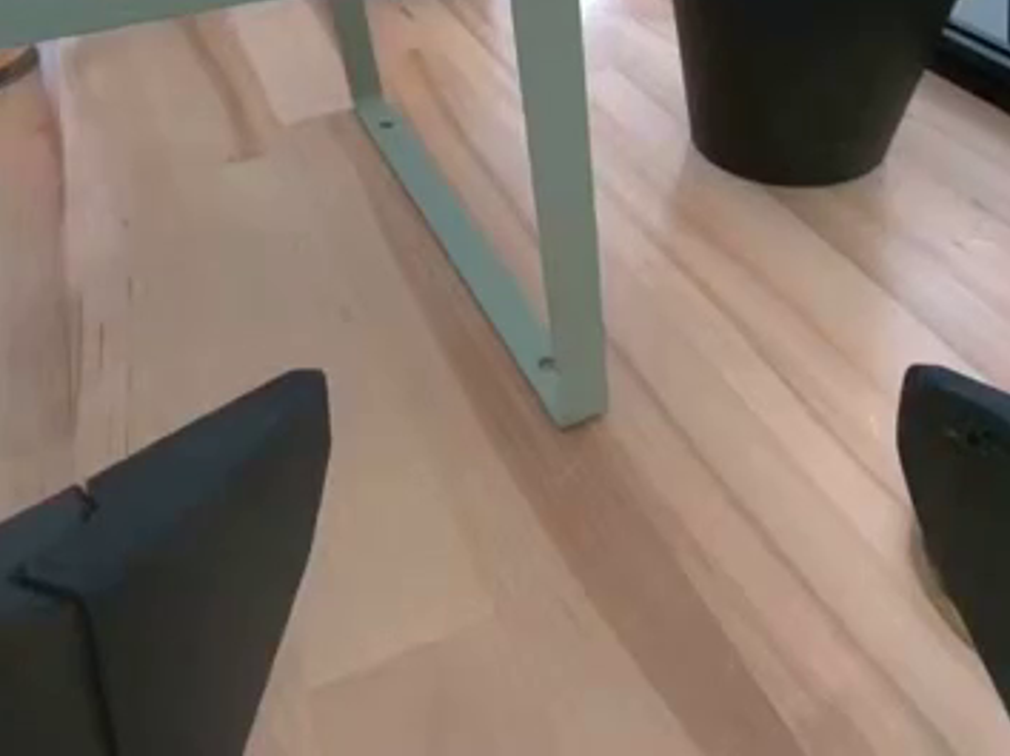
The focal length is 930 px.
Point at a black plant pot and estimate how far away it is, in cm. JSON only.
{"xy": [820, 1], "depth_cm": 30.1}
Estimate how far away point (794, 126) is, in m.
0.341
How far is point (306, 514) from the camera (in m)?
0.098
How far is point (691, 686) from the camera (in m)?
0.202
